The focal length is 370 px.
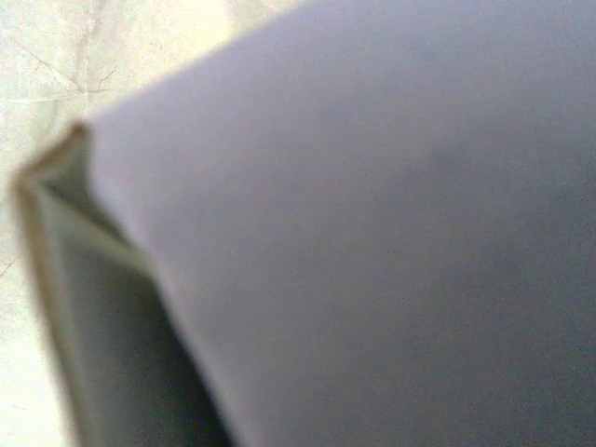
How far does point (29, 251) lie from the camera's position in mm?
134

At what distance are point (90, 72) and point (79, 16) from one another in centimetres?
2.0

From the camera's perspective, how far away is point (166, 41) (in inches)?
5.76

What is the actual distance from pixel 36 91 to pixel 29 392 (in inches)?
4.40

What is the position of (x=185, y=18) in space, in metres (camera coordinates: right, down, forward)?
(-0.044, -0.085, 0.148)

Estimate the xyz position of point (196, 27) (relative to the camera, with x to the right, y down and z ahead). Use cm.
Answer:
(-4.0, -8.1, 15.0)

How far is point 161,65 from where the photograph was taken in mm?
146

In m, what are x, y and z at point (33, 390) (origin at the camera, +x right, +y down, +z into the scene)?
(-0.098, 0.063, 0.136)

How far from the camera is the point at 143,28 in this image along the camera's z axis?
0.470 feet

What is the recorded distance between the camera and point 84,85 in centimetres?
13.7

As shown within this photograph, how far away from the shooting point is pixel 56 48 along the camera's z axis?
0.438ft

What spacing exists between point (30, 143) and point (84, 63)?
0.118 feet

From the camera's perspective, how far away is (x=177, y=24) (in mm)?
147

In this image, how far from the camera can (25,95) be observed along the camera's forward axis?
0.430 ft

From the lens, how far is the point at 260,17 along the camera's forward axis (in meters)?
0.16
